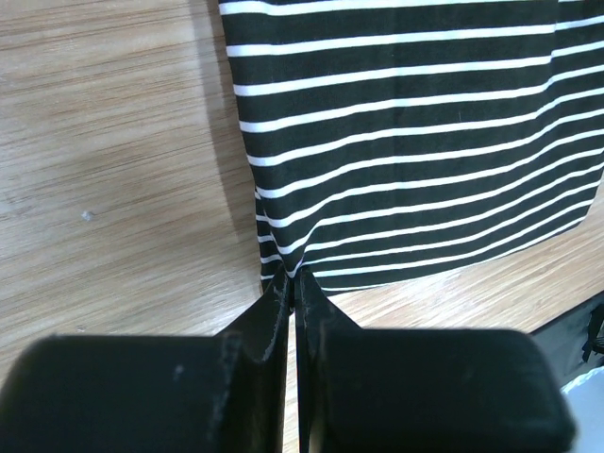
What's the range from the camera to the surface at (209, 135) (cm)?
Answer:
Looks like 11.8 cm.
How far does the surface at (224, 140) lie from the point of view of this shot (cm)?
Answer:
Roughly 12.1 cm from the viewpoint.
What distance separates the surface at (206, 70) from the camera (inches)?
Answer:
Maybe 4.3 in.
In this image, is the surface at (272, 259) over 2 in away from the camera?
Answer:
Yep
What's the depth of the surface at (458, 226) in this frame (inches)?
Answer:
Close to 6.7 in.
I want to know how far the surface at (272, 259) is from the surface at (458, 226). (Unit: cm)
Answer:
Roughly 9.0 cm.
